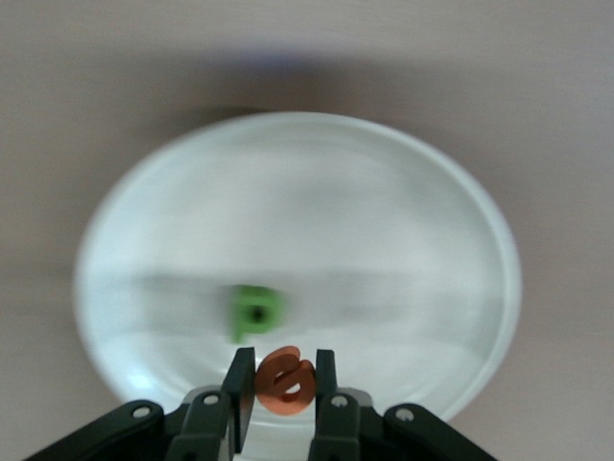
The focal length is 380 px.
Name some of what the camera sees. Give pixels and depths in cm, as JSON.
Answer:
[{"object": "beige plate", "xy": [389, 222], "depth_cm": 17.8}]

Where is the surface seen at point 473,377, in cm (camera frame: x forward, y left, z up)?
(19.4, -8.6, -7.6)

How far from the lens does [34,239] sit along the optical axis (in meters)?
0.18

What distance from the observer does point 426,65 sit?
155 millimetres

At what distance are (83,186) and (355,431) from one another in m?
0.15

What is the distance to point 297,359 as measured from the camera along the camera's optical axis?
148 mm

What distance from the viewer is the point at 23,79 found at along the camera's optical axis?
15.5 cm

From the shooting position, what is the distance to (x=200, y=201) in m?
0.17

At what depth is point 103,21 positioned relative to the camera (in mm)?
147

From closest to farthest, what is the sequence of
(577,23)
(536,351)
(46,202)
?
(577,23) → (46,202) → (536,351)

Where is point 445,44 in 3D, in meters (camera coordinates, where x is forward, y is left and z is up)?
(0.152, -0.055, 0.074)

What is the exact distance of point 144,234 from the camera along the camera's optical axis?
0.17m

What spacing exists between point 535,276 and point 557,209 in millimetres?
37

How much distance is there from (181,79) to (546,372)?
25.2 cm

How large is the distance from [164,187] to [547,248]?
0.606 feet

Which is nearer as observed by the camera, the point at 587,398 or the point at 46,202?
the point at 46,202

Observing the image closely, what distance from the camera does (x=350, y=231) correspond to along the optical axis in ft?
0.59

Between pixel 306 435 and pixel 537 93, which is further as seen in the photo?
pixel 306 435
